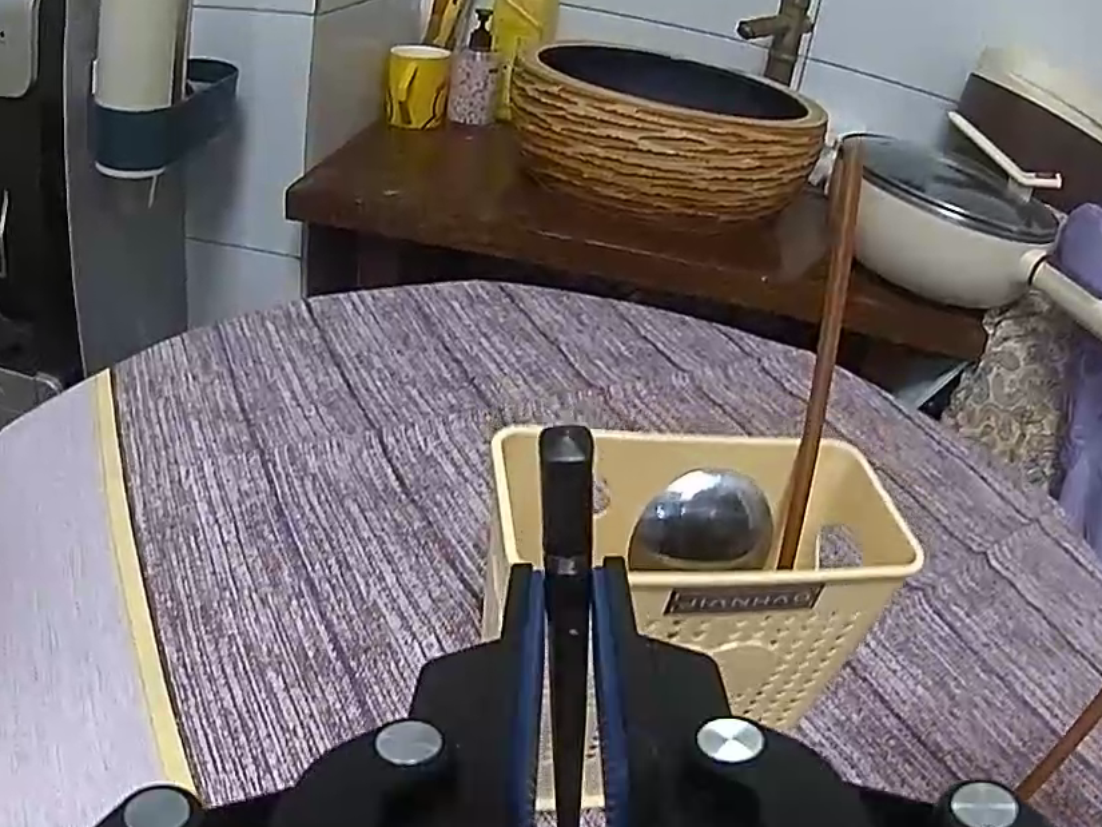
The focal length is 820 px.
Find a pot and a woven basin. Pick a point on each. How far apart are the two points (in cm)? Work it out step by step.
Pot: at (950, 238), depth ≈ 77.6 cm
Woven basin: at (672, 132), depth ≈ 79.7 cm
Gap across the image ≈ 30.9 cm
Depth gap = 79.7 - 77.6 = 2.1 cm
Distance = √(gap across the image² + depth gap²) = √(30.9² + 2.1²) = 31.0 cm
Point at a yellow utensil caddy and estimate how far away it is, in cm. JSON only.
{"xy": [776, 653], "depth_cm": 26.7}
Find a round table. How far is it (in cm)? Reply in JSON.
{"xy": [325, 490], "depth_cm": 45.4}
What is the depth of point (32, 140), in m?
0.605
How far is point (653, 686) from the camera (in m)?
0.091
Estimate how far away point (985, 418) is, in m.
0.864
